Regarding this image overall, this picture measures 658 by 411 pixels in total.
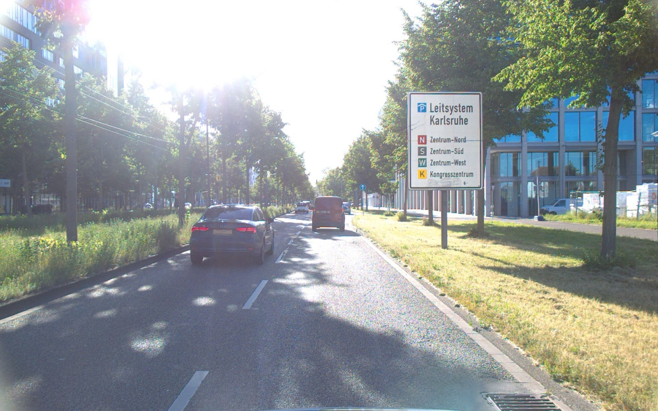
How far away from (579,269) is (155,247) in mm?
10542

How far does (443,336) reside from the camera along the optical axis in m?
6.72

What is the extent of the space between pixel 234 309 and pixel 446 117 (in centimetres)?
1148

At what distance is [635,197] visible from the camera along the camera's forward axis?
32.5m

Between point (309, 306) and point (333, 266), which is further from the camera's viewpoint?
point (333, 266)

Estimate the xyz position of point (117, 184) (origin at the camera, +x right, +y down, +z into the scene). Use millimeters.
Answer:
(-27556, -2134, 70150)

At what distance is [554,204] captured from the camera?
5418 cm

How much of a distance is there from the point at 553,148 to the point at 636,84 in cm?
4763

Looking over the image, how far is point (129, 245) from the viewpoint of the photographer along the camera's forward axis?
12.4 metres

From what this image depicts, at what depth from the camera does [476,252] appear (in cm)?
1602

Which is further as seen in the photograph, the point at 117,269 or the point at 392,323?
the point at 117,269

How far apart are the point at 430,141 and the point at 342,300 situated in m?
9.80

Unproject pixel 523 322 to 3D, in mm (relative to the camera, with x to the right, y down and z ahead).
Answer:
(2342, 1418, 6872)

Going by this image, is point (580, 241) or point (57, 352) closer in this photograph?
point (57, 352)

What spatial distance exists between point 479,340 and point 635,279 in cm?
633

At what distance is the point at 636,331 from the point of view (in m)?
6.65

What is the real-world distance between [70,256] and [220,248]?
2.94 m

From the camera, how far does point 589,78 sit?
11.2m

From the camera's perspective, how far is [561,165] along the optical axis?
5855 centimetres

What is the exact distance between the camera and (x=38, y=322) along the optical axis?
7176 mm

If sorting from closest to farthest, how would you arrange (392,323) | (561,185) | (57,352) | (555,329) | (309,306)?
(57,352), (555,329), (392,323), (309,306), (561,185)

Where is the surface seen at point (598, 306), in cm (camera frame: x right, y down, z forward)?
(393, 148, 823)

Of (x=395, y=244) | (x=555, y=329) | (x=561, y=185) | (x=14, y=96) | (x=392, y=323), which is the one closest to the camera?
(x=555, y=329)
